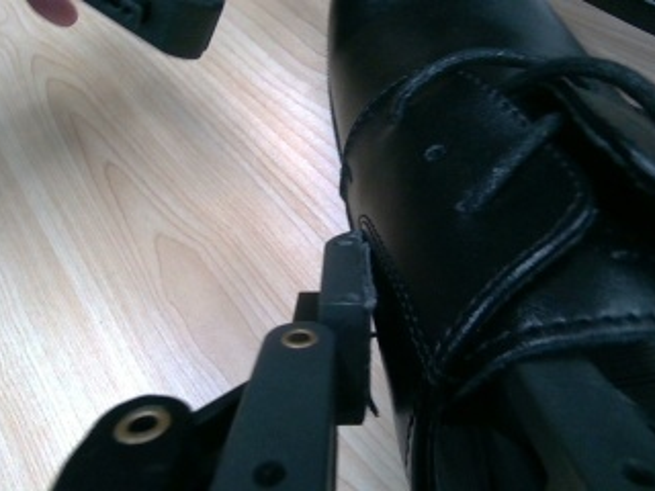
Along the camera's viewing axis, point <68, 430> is 7.5 inches out.
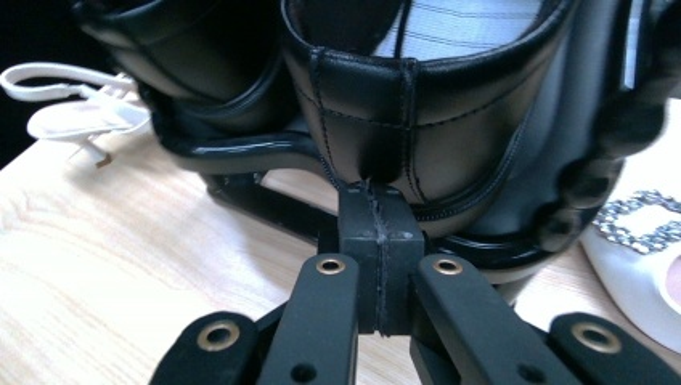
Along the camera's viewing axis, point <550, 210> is 5.2 inches out.
